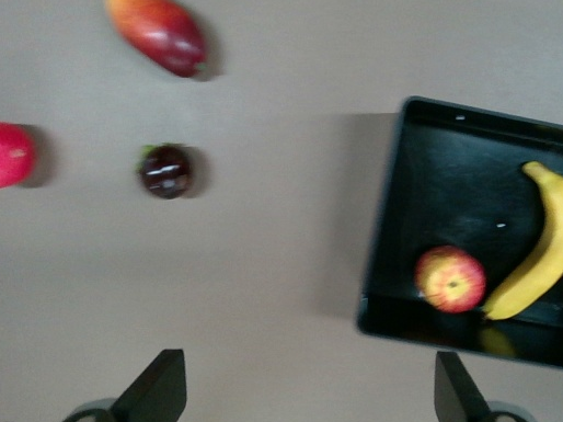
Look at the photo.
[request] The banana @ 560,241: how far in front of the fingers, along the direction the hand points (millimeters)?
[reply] 312
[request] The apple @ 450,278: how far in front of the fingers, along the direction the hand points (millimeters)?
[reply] 291
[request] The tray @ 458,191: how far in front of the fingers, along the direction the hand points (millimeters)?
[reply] 349
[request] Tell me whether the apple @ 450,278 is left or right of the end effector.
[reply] right
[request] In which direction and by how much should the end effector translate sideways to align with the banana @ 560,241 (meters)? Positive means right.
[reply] 0.261
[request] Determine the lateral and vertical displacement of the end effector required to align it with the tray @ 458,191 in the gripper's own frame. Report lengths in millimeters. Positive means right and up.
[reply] (155, 58)
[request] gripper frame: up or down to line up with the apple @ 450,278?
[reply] down
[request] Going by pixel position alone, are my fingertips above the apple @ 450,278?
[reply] no
